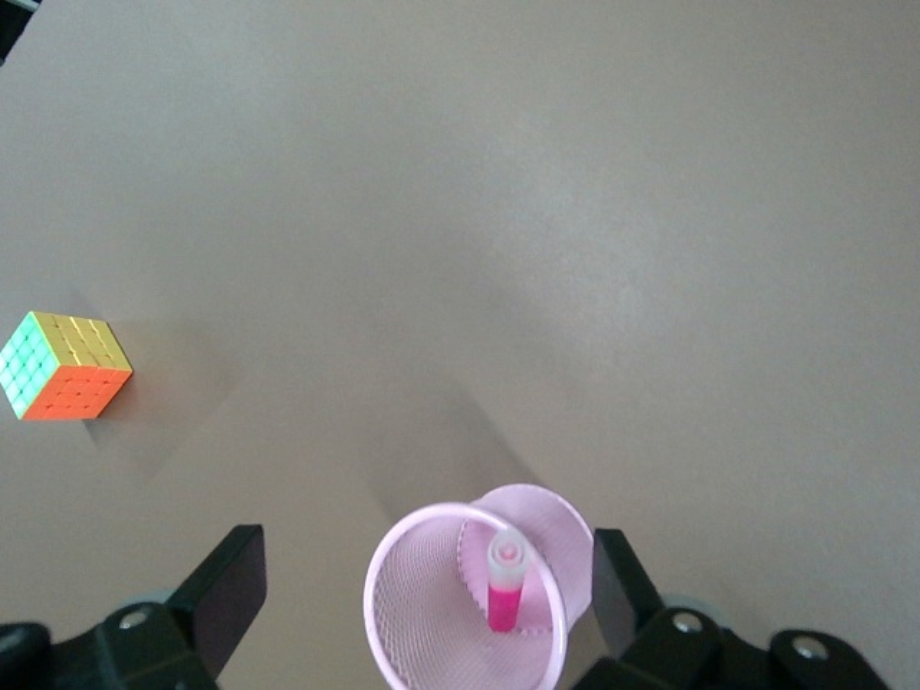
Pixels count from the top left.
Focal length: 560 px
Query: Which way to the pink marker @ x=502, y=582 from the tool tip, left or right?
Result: right
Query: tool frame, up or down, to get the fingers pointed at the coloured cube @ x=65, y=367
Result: up
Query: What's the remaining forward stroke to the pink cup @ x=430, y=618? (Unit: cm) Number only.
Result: 10.4
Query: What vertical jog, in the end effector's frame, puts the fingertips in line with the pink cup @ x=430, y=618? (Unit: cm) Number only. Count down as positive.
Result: 8.0
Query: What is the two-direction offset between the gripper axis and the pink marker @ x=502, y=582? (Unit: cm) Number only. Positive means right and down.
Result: [2.5, 3.5]
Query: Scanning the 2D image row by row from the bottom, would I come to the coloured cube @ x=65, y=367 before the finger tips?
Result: no
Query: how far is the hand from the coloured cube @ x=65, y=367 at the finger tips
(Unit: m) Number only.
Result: 0.373
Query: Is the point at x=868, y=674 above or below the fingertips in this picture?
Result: below
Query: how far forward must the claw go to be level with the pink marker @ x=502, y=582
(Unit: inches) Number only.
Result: 2.1
